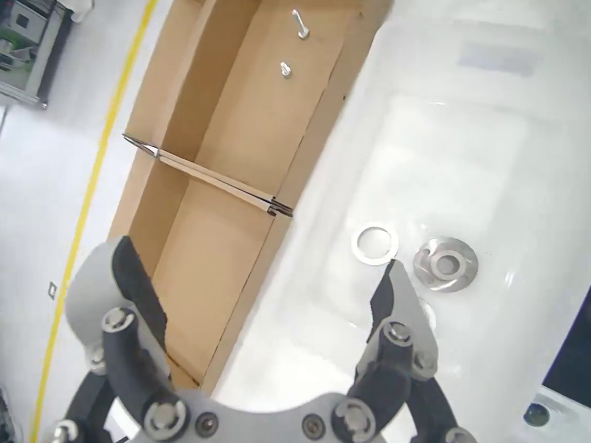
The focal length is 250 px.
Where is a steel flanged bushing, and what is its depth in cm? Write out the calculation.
Position in the image: (444, 264)
Edges: (446, 237), (446, 291)
Size in the image = 291 - 237 = 54 px
True size ≈ 5.6 cm
Distance = focal length × true size / size in the image = 250 × 5.6 / 54 = 25.9 cm
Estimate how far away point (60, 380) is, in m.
1.983
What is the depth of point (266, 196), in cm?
27.8
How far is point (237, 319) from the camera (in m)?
0.321
